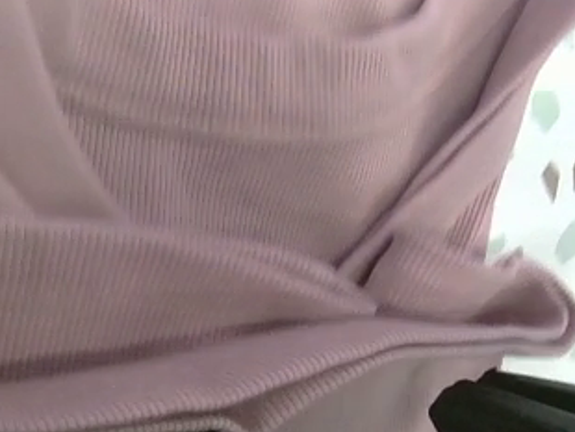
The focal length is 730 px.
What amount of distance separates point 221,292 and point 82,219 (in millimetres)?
33

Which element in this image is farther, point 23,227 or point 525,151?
point 525,151

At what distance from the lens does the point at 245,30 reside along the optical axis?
0.167 meters

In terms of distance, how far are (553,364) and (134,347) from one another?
7.43 inches

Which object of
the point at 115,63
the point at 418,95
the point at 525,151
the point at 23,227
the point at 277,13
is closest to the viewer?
the point at 23,227

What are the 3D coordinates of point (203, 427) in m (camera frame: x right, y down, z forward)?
(-0.015, 0.038, 0.127)

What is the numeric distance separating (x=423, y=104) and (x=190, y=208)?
0.071m

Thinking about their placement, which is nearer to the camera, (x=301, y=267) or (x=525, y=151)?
(x=301, y=267)

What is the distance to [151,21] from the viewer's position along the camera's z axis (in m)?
0.155

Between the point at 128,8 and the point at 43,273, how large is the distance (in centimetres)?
5.8

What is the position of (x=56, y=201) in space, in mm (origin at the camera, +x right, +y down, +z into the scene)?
(-44, -3, 137)

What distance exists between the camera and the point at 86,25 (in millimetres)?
145

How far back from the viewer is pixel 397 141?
0.633ft

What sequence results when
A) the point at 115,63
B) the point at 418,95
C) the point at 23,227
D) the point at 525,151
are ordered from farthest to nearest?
the point at 525,151 → the point at 418,95 → the point at 115,63 → the point at 23,227

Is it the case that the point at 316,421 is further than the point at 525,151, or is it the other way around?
the point at 525,151

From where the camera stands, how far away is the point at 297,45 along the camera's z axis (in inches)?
6.71

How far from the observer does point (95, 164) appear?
150mm

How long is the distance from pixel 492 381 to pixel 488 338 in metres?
0.018

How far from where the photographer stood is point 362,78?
0.179 meters

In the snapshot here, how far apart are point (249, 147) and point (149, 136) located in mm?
24

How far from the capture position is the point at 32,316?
13.2 centimetres

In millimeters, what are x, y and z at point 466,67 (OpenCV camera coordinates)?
(48, -40, 209)

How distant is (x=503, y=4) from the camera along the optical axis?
8.42 inches
